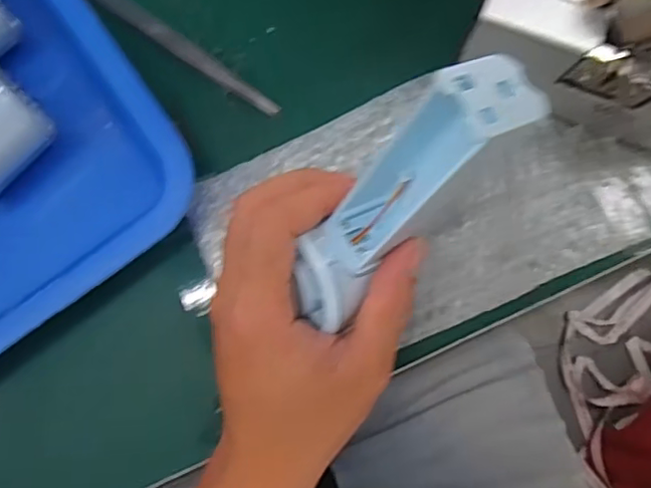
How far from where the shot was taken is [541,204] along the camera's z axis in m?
0.321

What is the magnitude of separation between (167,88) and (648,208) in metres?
0.262

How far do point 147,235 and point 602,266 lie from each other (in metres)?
0.232

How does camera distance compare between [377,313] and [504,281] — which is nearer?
[377,313]

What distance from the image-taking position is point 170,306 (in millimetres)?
342

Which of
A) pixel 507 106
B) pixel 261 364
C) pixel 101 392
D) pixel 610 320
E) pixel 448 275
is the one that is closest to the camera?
pixel 507 106

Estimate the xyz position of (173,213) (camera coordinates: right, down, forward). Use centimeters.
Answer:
(-7.6, -1.5, 29.8)

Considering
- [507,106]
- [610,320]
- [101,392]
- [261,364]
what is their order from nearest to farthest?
[507,106]
[261,364]
[101,392]
[610,320]

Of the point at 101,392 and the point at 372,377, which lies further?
the point at 101,392

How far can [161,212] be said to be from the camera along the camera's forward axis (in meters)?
0.300

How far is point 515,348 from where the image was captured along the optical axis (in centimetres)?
51.8

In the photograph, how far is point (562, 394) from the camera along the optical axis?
1.024 metres

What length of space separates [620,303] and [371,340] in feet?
3.008

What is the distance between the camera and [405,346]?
313 mm

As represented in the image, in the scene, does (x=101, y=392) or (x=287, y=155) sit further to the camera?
(x=101, y=392)

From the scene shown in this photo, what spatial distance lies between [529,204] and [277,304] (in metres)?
0.153

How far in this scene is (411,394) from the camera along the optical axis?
0.474 meters

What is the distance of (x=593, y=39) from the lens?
25.2 cm

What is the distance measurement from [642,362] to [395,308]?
926 millimetres

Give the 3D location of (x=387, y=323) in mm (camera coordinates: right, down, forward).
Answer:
(25, 33, 254)

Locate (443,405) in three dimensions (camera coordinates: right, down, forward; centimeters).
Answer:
(8.8, 12.1, 46.9)

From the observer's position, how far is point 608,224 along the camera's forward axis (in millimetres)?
322

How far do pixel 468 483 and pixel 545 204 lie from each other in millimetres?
235
